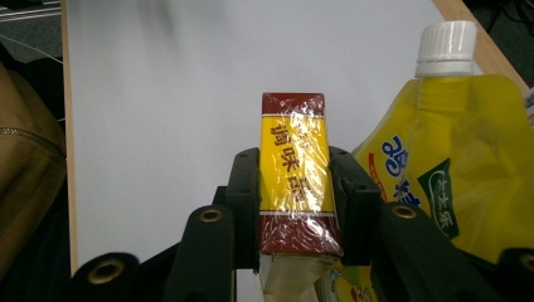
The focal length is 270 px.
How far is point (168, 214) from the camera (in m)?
0.267
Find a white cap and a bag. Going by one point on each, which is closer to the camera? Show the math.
White cap: at (447, 37), depth ≈ 10.7 cm
Bag: at (32, 135), depth ≈ 30.5 cm
Comparison: 10.7 < 30.5
Closer: white cap
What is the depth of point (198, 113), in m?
0.311
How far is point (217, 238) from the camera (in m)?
0.062
